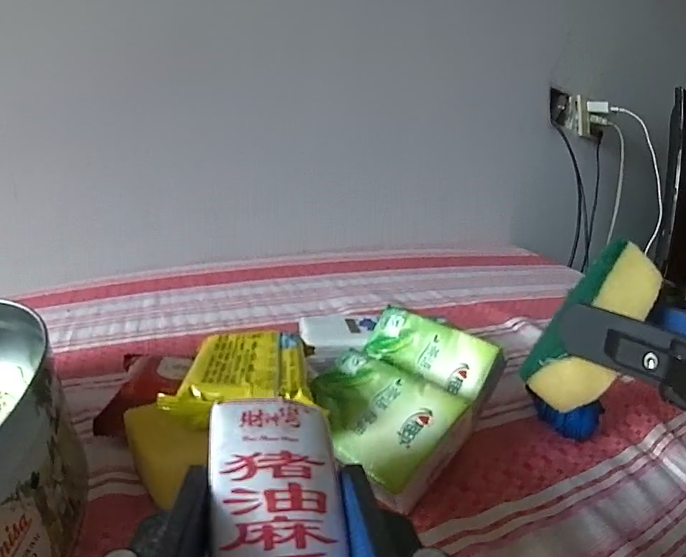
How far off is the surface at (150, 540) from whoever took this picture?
7.3 cm.

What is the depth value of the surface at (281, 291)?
42.8 cm.

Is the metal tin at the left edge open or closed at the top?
The tin is open at the top.

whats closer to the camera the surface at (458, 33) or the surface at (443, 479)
The surface at (443, 479).

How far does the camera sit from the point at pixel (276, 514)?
9.0 cm.

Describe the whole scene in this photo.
Assorted packaged items, including green packs and a yellow wrapper, sit on a red and white striped cloth in front of a plain grey wall. A white packet with red Chinese characters is in the foreground between dark gripper fingers, and a yellow and green sponge is by a dark gripper part on the right. Cables hang from a wall outlet in the background.

